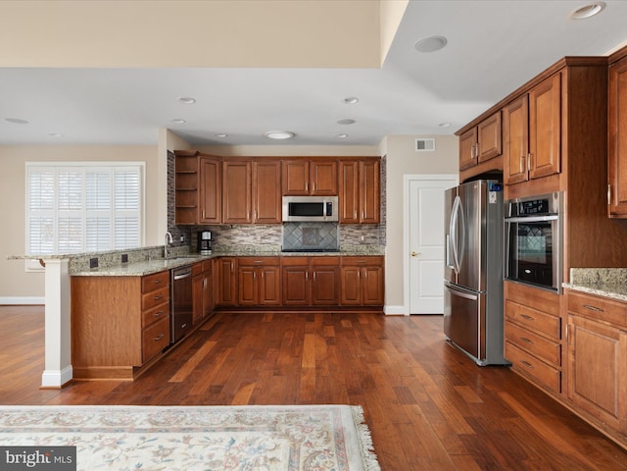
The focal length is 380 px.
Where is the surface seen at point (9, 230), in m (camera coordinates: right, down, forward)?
(-4.87, -0.09, 6.09)

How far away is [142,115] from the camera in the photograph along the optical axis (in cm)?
452

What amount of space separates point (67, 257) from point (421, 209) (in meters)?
4.28

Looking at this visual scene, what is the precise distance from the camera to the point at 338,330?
4.61 meters

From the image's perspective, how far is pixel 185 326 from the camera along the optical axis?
4.14 meters

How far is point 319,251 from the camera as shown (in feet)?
19.5

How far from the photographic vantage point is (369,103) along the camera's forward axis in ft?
13.5

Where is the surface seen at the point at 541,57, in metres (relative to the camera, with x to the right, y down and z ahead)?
(1.80, -1.41, 3.02)

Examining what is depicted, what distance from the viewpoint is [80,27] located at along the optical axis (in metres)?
3.19

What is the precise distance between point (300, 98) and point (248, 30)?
2.90 feet

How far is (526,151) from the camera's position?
113 inches

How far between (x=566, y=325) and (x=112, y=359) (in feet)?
10.9

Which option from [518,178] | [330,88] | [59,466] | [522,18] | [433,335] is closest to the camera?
[59,466]

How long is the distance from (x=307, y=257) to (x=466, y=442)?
371cm

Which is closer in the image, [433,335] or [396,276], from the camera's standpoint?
[433,335]

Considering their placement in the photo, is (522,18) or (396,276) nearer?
(522,18)

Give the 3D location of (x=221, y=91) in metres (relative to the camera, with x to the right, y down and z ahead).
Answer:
(-0.90, -1.41, 3.75)

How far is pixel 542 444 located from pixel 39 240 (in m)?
7.02

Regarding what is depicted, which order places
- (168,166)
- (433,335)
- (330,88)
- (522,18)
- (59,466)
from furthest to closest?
(168,166) → (433,335) → (330,88) → (522,18) → (59,466)

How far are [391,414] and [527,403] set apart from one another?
3.19 ft

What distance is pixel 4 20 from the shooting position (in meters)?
3.19

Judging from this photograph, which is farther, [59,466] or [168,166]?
[168,166]

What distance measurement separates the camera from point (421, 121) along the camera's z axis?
477 centimetres
